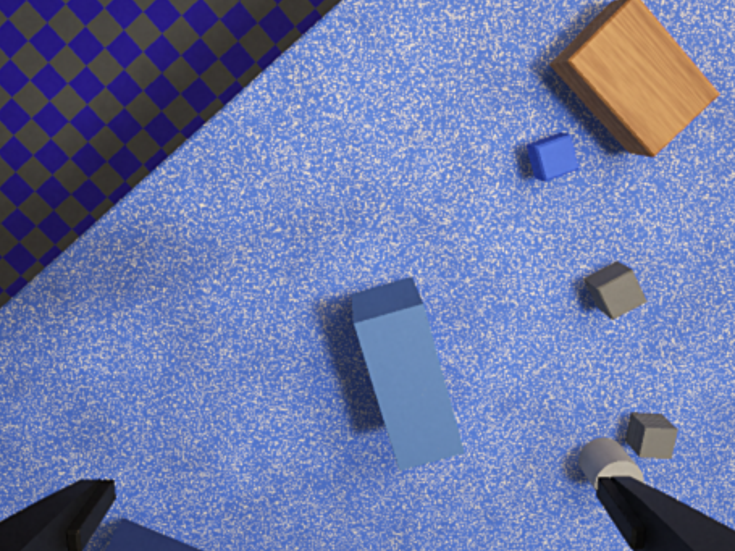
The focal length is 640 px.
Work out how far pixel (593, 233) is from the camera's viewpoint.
Roughly 402 millimeters
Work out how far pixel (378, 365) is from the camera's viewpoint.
Roughly 358 millimeters
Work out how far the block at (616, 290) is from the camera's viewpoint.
Roughly 388 millimeters
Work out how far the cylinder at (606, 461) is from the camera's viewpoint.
Roughly 416 millimeters
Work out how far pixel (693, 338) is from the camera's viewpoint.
Roughly 424 millimeters
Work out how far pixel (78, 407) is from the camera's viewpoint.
Roughly 418 millimeters
